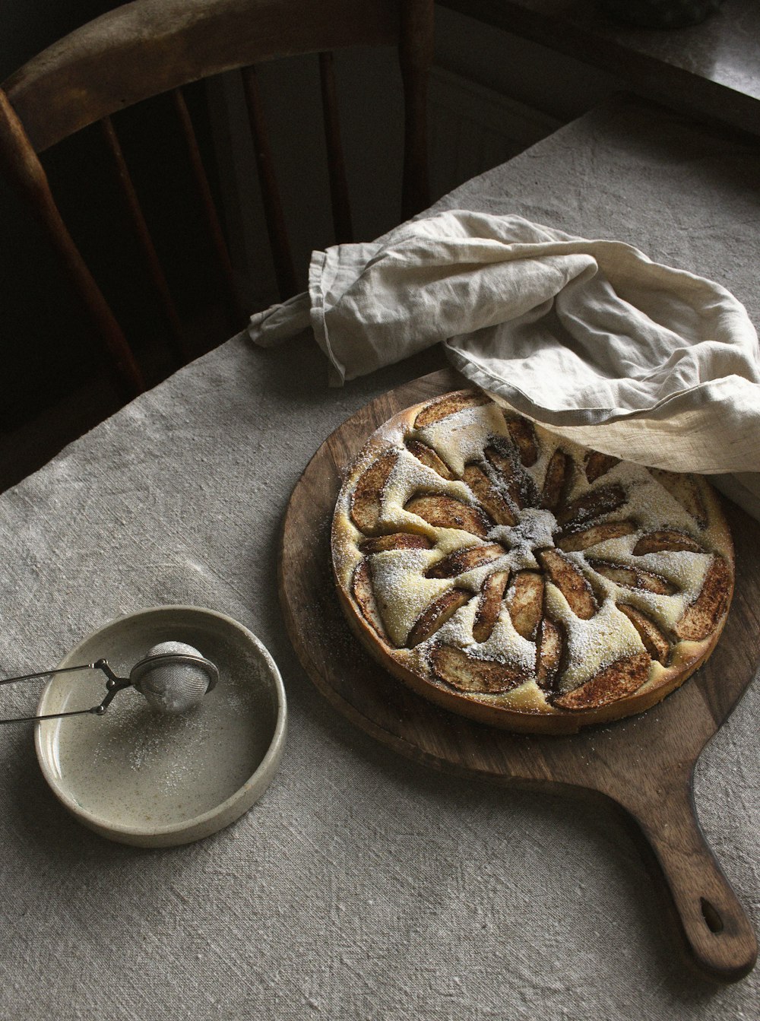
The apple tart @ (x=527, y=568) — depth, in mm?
About 892 mm
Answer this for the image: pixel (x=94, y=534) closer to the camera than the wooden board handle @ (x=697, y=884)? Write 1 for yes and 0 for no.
0
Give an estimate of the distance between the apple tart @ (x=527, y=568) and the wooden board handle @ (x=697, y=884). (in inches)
About 8.8 in
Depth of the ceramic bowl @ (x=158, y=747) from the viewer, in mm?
About 823 mm
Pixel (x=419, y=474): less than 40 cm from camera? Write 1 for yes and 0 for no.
0
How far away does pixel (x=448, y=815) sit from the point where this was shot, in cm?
About 82.4 cm
